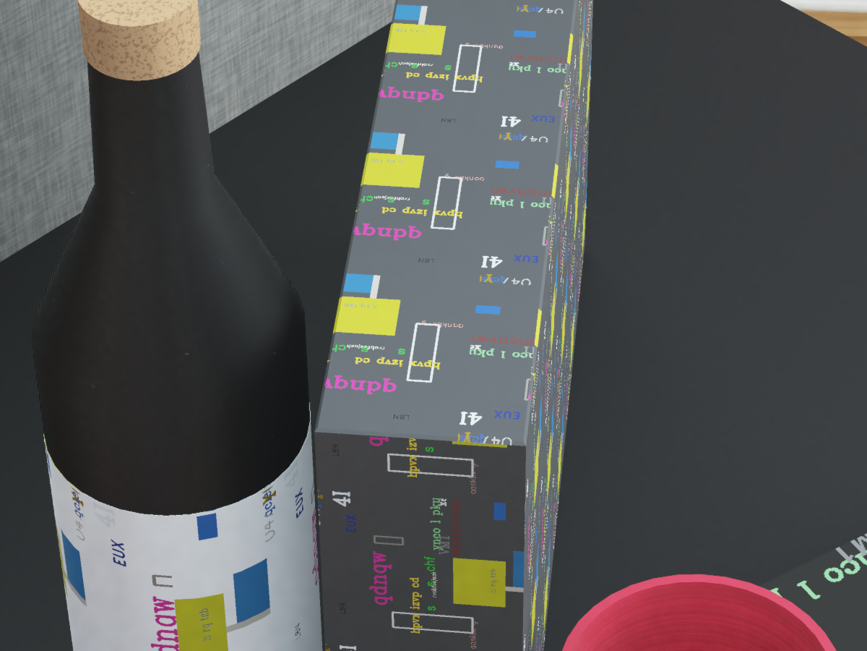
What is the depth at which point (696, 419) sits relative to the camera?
1.06m

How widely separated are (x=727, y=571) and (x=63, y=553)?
252 millimetres

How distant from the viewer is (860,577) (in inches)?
37.94

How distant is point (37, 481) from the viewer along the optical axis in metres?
1.04

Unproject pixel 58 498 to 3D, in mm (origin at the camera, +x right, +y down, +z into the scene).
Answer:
(-106, 49, 847)

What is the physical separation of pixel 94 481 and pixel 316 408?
0.825ft

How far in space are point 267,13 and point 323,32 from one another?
0.127 ft

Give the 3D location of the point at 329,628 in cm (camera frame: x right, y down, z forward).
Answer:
(-2.9, 8.4, 83.1)

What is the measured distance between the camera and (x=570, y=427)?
106.1cm

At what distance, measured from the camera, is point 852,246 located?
1131mm

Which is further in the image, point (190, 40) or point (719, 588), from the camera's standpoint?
point (719, 588)

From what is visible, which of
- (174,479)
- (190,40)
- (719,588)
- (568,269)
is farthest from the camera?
(568,269)

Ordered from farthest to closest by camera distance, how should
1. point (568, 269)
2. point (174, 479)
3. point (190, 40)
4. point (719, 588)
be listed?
point (568, 269)
point (719, 588)
point (174, 479)
point (190, 40)

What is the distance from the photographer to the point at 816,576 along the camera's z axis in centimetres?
96.4

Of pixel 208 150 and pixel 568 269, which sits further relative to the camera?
pixel 568 269

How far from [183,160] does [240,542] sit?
12.3 centimetres

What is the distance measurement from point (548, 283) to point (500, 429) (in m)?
0.08

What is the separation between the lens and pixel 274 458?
32.59 inches

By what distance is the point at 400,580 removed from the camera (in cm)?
81.4

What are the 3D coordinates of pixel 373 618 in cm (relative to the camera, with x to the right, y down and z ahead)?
(-1.7, 8.1, 82.6)

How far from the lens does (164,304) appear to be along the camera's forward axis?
78.8cm

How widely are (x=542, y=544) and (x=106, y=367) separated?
0.583ft
